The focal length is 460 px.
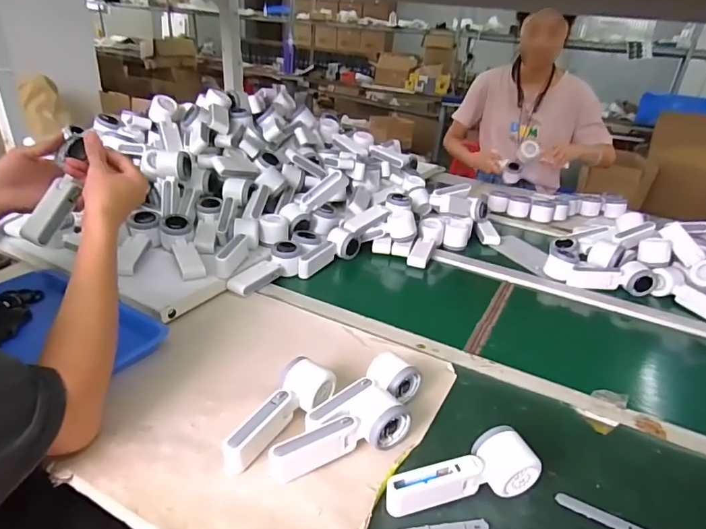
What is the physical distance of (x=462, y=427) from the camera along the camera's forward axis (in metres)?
0.583

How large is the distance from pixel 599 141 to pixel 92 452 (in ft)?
5.700

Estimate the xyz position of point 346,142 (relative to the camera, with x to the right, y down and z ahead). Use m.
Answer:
(-0.017, -0.336, 1.318)

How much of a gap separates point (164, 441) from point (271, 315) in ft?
0.902

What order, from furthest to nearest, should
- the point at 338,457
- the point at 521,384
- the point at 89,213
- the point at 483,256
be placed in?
1. the point at 483,256
2. the point at 521,384
3. the point at 89,213
4. the point at 338,457

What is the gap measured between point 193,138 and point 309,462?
2.669 ft

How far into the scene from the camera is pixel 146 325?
684 mm

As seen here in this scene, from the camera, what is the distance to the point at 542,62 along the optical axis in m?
1.607

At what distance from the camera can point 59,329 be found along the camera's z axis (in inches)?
20.38

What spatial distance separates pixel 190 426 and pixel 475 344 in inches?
17.94

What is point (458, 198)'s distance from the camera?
1.114 metres

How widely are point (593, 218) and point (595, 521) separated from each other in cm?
115.1

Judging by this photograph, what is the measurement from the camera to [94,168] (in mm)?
620

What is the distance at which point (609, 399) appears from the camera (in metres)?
0.641

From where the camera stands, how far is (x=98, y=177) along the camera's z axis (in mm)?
594

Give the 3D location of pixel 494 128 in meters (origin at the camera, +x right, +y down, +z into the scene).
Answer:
(0.522, -0.497, 1.742)

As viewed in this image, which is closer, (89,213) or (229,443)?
(229,443)

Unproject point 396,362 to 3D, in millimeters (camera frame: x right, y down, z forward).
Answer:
(57, 130, 603)

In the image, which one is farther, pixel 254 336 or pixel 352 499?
pixel 254 336

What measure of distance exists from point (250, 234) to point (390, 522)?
60.4 cm

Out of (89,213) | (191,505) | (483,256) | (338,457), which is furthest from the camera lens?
(483,256)

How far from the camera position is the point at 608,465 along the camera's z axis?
53.1cm
